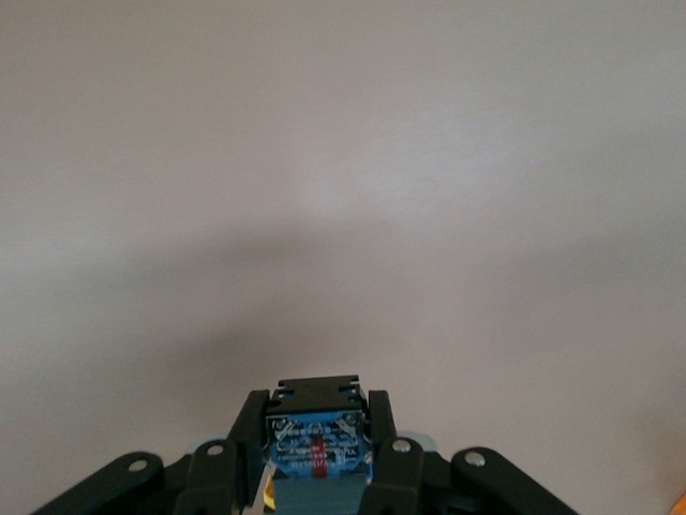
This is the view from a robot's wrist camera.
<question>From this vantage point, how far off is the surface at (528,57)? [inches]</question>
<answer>Roughly 13.2 in</answer>
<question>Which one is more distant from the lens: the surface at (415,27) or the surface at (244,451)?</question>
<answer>The surface at (415,27)</answer>
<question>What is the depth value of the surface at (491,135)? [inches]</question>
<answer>Roughly 13.4 in</answer>
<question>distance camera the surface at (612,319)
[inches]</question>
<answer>Roughly 14.3 in</answer>
